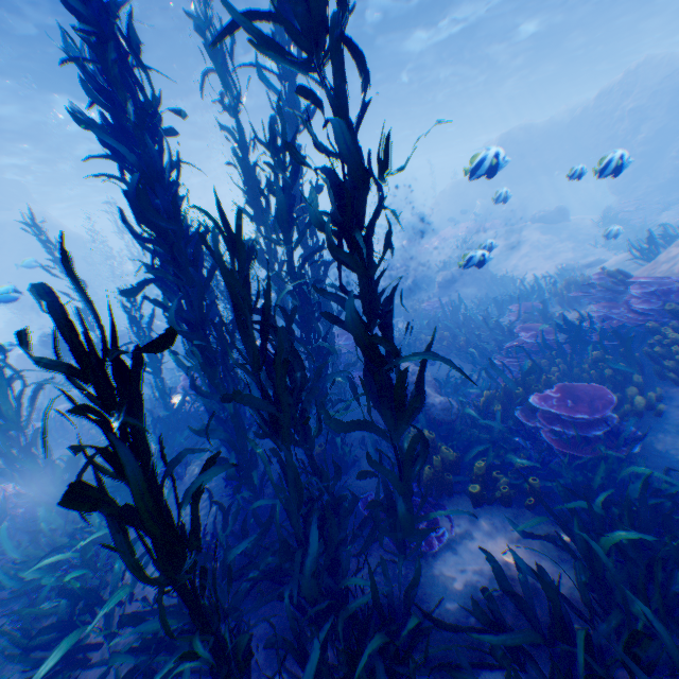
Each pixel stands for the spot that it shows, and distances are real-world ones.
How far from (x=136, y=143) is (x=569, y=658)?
6.87 metres

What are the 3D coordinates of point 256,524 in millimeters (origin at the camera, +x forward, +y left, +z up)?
(4875, 1196, -2658)

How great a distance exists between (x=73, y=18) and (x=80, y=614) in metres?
17.4

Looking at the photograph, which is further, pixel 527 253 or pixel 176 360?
pixel 527 253

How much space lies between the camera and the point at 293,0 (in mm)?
2537

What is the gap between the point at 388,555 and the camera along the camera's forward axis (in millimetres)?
4328

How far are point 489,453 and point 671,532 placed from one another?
207 centimetres

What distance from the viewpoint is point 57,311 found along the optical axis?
72.3 inches

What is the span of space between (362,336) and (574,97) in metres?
49.9

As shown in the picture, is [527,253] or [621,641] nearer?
[621,641]

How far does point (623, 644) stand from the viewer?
260cm

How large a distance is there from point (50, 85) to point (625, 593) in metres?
24.1

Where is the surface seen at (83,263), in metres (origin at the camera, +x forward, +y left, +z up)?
(27.84, 21.01, 6.22)

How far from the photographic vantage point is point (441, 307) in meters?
12.3

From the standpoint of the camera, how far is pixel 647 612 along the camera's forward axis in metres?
2.44

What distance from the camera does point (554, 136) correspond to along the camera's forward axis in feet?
79.5

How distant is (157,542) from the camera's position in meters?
2.11

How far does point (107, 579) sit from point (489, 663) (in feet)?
15.0

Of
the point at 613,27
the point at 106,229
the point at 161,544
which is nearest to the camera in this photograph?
the point at 161,544

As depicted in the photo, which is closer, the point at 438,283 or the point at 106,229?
the point at 438,283

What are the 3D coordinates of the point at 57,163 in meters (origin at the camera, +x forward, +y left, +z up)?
(25.41, 21.08, 13.14)

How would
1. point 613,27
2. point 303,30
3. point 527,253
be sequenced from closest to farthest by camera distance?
point 303,30 < point 527,253 < point 613,27

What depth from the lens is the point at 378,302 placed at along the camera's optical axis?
3061 mm
